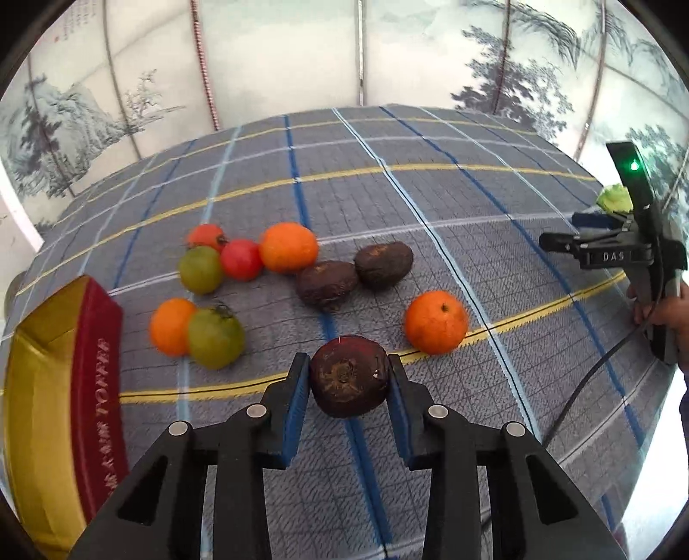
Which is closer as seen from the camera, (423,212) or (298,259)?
(298,259)

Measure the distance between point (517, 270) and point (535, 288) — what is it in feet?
0.074

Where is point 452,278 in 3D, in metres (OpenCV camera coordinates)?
(0.080, -0.009, 0.187)

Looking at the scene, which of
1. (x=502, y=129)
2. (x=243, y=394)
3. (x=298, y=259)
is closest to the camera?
(x=243, y=394)

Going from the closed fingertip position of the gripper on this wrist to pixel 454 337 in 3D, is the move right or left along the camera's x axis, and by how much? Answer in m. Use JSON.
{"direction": "right", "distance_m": 0.060}

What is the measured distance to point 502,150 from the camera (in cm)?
35.9

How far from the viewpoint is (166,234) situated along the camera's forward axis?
0.776 ft

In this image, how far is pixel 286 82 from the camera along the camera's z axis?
63.6 cm

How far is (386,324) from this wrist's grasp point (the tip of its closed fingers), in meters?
0.047

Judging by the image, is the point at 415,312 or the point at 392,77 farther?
the point at 392,77

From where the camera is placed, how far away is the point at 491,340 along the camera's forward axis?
156mm

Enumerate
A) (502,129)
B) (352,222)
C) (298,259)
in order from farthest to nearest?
(502,129), (352,222), (298,259)

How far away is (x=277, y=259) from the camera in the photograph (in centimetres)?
16.8

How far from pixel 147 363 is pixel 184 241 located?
0.130m

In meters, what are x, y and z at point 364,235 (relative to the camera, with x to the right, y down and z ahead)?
(0.016, -0.047, 0.218)

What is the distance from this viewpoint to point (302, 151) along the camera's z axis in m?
0.333

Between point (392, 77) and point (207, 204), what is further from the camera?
point (392, 77)

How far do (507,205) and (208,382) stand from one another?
328 millimetres

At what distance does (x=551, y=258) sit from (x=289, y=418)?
0.263m

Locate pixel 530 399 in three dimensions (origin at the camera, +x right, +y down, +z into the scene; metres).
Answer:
(0.118, 0.069, 0.128)

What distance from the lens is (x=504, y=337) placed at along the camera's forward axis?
0.156m

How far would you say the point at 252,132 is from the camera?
41.7cm

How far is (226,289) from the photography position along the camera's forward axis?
7.37 inches

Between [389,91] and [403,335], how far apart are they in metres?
0.901

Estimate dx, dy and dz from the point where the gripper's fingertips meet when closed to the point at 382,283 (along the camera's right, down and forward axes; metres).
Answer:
(0.024, -0.040, 0.035)

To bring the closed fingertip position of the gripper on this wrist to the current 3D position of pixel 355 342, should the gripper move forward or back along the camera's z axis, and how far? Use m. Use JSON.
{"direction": "back", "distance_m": 0.024}

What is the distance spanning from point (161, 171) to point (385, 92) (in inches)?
29.35
